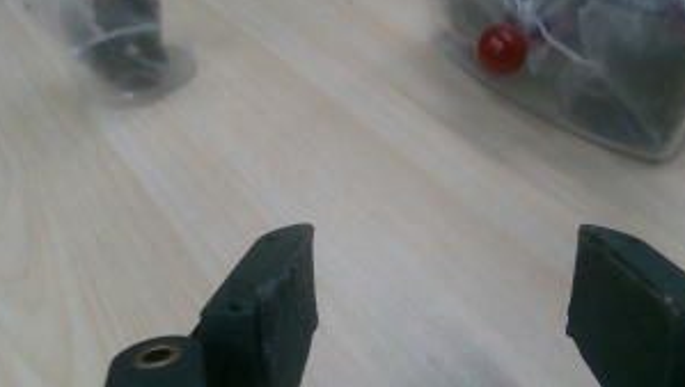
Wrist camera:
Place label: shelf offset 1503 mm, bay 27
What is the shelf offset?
1503 mm
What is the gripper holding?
The gripper isn't holding anything.
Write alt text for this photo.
Dark gripper jaws above a pale wood-grain surface, with a clear container and a small red ball in the background.
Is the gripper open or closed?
The gripper is open.
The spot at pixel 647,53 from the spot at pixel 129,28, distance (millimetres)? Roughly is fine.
187 millimetres
